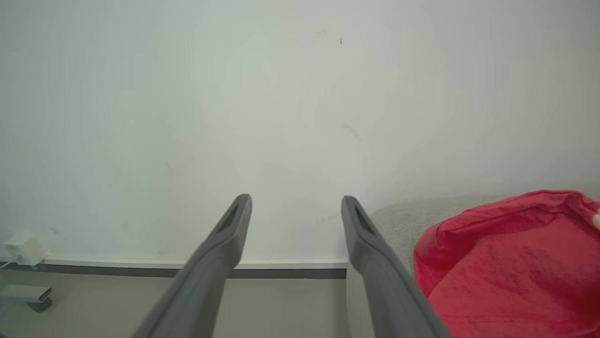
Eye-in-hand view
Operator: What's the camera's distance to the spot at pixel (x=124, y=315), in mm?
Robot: It's about 625 mm away.
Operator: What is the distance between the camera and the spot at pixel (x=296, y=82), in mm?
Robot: 443 mm, roughly.
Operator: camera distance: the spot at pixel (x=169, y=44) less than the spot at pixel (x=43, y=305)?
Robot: yes
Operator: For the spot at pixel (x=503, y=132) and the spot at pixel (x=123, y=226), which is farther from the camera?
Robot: The spot at pixel (x=123, y=226).
